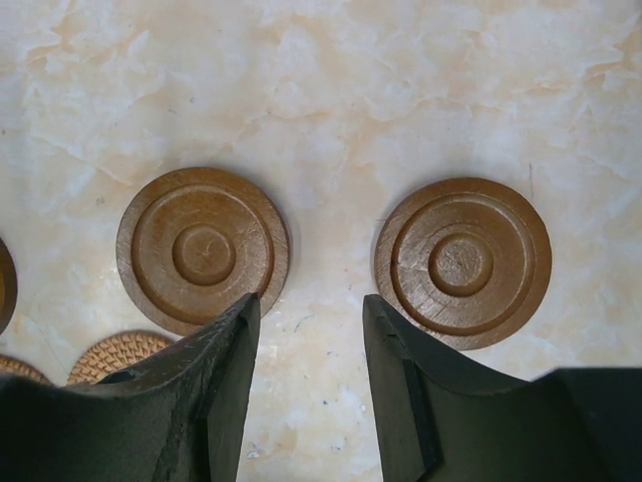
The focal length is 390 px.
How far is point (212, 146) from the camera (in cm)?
25.0
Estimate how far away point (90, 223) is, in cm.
25.6
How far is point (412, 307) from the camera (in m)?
0.250
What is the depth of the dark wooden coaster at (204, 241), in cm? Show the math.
Physical span ≈ 11.0 cm
Edges: (118, 269), (284, 225)
Span in pixels = √((284 - 118)² + (269 - 225)²) = 172 px
Distance = focal length · physical span / span in pixels = 390 · 11.0 / 172 = 24.9 cm
